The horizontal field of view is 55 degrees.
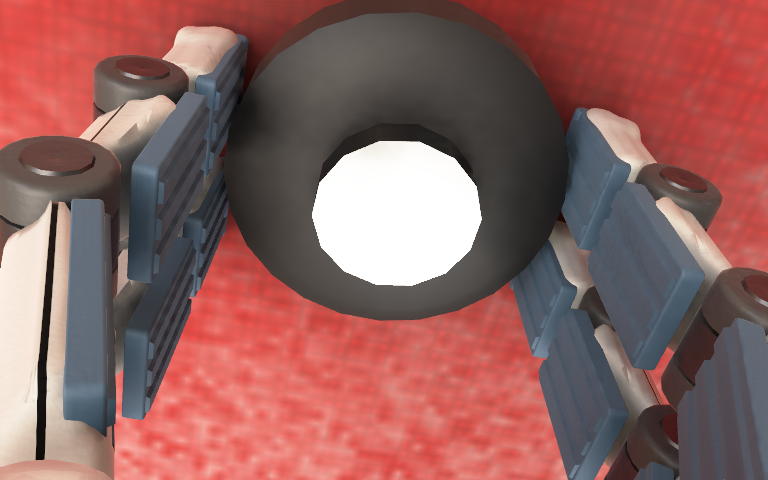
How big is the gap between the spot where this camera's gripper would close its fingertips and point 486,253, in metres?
0.022

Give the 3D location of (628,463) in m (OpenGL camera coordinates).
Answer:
(0.039, -0.036, -0.117)

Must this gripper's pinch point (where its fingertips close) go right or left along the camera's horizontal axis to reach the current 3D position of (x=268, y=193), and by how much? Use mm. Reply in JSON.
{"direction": "left", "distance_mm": 24}

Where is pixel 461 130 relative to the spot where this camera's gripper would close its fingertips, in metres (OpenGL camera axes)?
(0.013, 0.014, 0.011)

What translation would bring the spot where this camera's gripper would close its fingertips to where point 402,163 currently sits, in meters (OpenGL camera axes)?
(0.002, 0.008, 0.017)

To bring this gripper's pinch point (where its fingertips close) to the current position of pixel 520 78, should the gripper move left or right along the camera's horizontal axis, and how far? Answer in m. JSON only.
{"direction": "right", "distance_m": 0.024}

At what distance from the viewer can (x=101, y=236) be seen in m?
0.081

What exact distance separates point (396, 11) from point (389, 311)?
2.52 inches

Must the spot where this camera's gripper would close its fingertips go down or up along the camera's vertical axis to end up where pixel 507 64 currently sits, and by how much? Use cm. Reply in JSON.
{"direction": "up", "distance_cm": 2.6}

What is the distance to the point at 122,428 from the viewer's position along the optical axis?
207 mm

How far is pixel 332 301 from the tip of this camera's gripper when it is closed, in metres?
0.026

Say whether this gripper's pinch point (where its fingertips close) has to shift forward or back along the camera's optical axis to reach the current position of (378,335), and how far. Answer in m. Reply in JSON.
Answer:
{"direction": "forward", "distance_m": 0.040}

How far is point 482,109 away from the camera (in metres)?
0.135

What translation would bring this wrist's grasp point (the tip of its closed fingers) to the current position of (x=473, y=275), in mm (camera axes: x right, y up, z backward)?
(17, -14, -6)

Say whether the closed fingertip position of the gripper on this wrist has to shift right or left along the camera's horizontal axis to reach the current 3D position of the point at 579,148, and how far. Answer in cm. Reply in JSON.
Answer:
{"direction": "right", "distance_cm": 3.8}

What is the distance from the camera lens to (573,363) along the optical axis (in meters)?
0.133

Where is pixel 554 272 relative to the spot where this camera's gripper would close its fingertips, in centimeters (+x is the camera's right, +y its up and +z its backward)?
(3.4, -1.3, -0.3)

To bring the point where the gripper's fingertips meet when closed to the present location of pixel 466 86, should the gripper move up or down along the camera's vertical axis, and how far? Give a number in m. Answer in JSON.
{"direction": "up", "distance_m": 0.022}

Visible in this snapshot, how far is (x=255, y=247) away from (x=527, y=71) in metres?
0.066

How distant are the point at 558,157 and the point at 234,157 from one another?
64 mm
